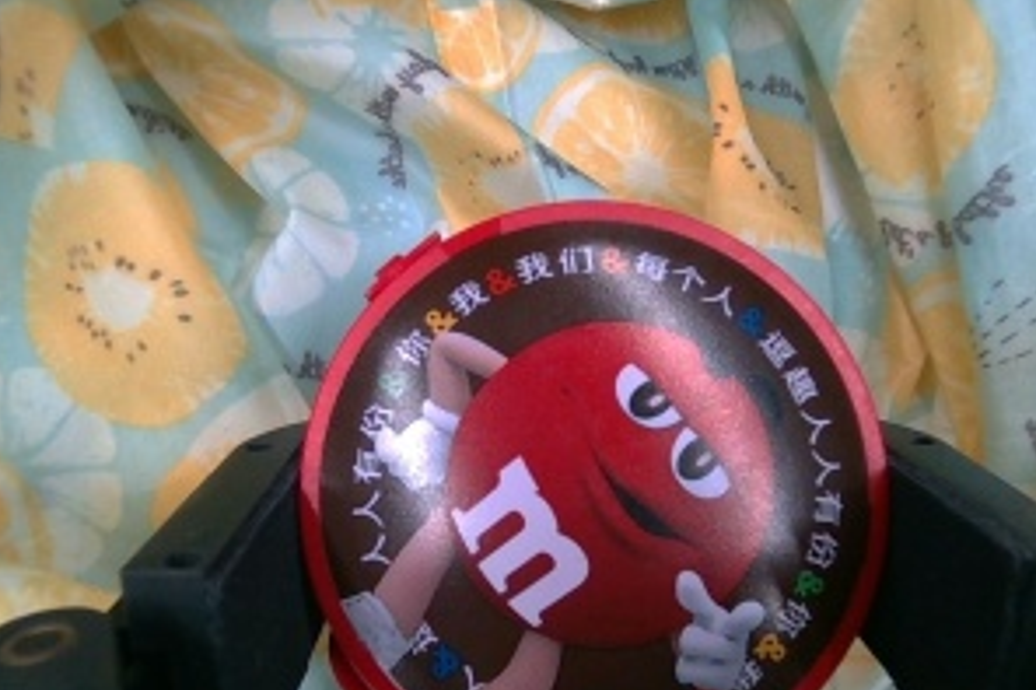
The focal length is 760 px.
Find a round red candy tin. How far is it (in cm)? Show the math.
Position in the image: (593, 467)
Edges: (306, 497), (883, 497)
Apparent size = 883 - 306 = 577 px
True size ≈ 6.2 cm
Distance = focal length · true size / apparent size = 760 · 6.2 / 577 = 8.2 cm
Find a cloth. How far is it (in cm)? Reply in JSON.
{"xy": [106, 183], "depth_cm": 12.5}
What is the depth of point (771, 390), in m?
0.081
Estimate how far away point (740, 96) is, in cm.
17.1
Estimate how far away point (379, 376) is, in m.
0.081
